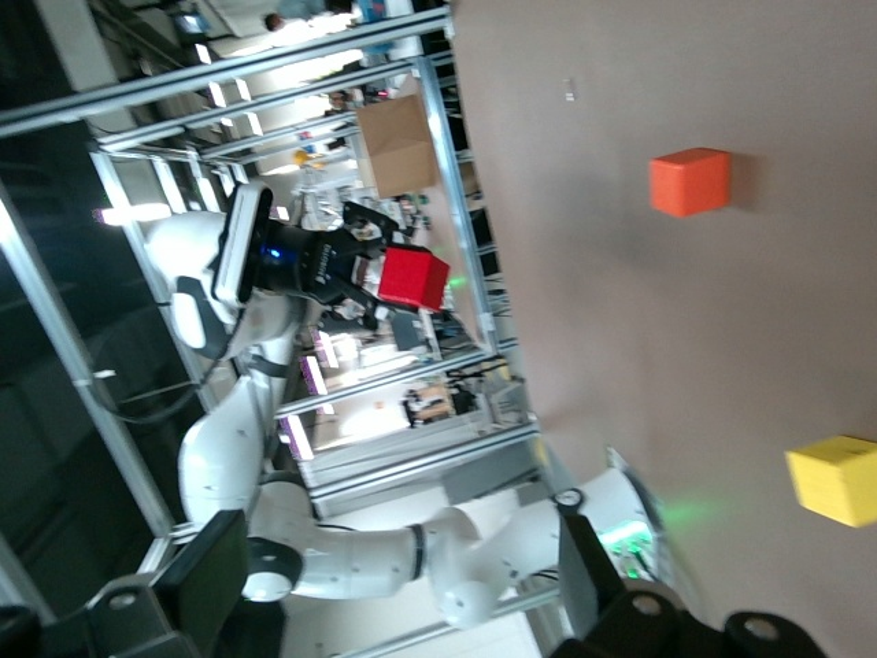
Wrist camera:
If the yellow cube at pixel (x=832, y=472) were knocked straight sideways toward the closer of the photo's left and right edges, which edge would it head for, right or left?
right
If the yellow cube at pixel (x=832, y=472) were nudged slightly to the left from the camera's view, would the yellow cube at pixel (x=832, y=472) and the red block at pixel (x=689, y=178) end up closer together or further apart?
closer together
